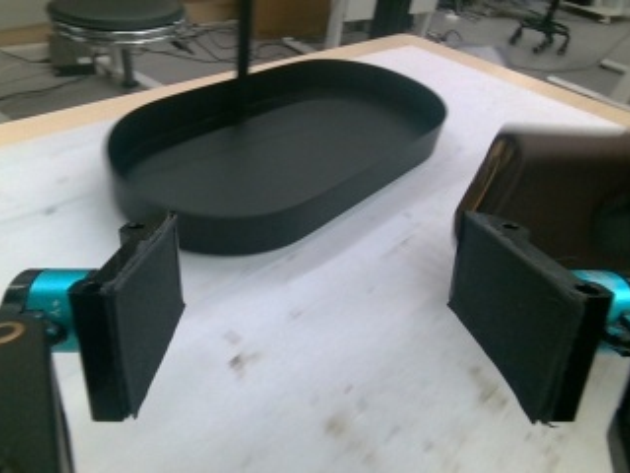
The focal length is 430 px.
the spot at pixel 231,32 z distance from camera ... 250.3 centimeters
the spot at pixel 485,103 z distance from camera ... 47.4 centimeters
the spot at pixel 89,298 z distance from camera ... 6.8 centimeters
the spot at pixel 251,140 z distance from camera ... 34.2 centimeters
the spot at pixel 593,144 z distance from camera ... 18.8 centimeters
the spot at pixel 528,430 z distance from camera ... 19.4 centimeters
